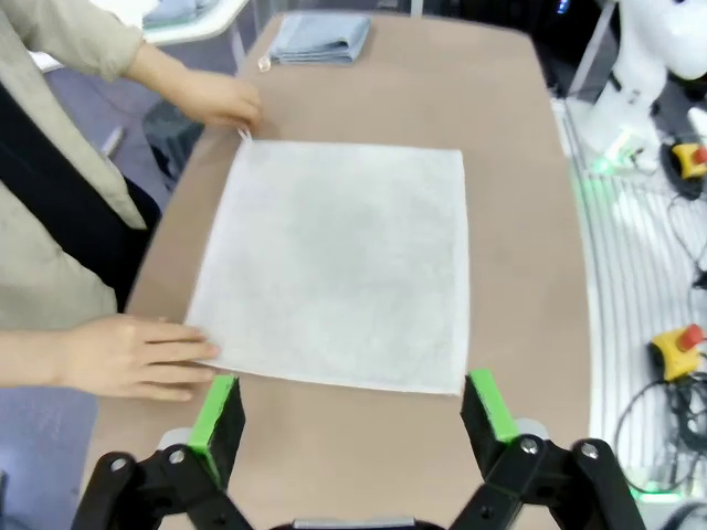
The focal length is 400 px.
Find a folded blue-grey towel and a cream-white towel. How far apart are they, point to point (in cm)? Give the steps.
Folded blue-grey towel: at (322, 36), depth ≈ 69.8 cm
Cream-white towel: at (344, 260), depth ≈ 49.8 cm
Difference in the image plane ≈ 45.4 cm
Depth difference = 69.8 − 49.8 = 20.0 cm
Distance = √(difference in the image plane² + depth difference²) = √(45.4² + 20.0²) = 49.6 cm
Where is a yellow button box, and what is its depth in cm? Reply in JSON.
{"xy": [674, 351], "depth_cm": 49.8}
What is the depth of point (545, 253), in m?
0.495
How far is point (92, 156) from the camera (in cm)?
45.0
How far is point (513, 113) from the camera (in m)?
0.618
